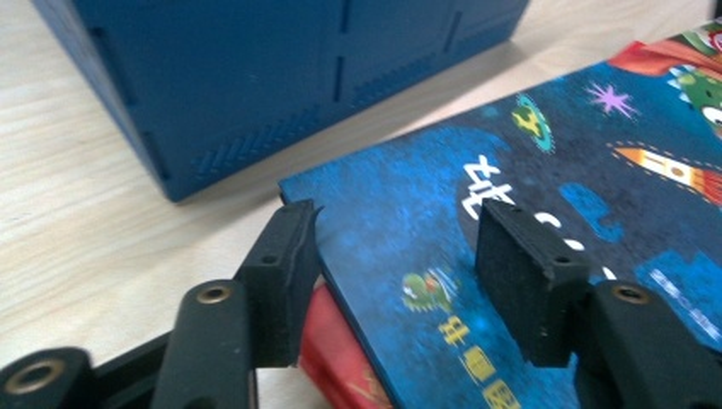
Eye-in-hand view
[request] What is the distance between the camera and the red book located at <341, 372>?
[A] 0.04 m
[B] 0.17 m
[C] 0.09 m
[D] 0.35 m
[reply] C
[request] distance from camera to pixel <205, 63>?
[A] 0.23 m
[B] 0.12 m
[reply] B
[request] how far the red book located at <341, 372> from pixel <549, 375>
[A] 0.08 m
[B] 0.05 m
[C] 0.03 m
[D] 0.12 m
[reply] B
